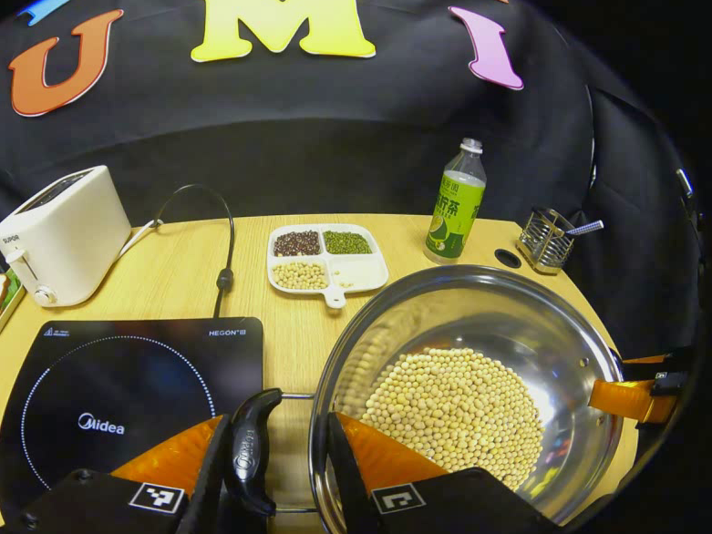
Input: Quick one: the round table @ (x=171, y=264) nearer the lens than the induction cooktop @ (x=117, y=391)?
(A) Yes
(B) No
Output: B
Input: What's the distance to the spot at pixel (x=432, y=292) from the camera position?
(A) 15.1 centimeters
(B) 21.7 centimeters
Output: B
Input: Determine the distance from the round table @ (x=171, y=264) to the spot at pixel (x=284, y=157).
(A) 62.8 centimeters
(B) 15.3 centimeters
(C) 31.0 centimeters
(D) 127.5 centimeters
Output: C
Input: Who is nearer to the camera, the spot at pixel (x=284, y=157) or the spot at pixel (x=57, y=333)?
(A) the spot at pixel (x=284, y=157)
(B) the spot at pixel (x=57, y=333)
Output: B
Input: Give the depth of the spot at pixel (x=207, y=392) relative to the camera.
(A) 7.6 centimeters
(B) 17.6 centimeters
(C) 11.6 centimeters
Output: B
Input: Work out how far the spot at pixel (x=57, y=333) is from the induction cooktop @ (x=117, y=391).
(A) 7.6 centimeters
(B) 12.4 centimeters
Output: B
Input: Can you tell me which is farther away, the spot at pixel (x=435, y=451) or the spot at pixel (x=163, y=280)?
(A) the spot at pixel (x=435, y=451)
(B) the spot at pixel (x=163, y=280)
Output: B
